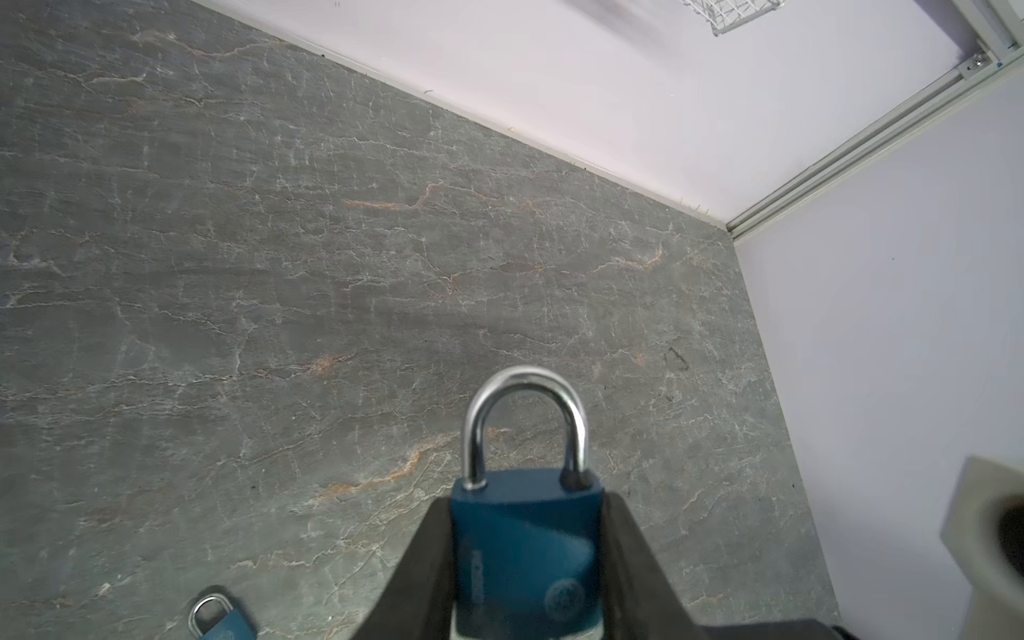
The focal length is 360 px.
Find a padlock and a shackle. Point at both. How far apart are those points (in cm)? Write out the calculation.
Padlock: at (524, 514), depth ≈ 8.3 cm
Shackle: at (517, 378), depth ≈ 8.8 cm
Offset across the image ≈ 2.8 cm
Depth offset = 8.8 − 8.3 = 0.5 cm
Total distance = √(offset across the image² + depth offset²) = √(2.8² + 0.5²) = 2.8 cm
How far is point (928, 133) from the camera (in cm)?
54.2
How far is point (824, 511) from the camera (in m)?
0.54
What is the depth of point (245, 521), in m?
0.26
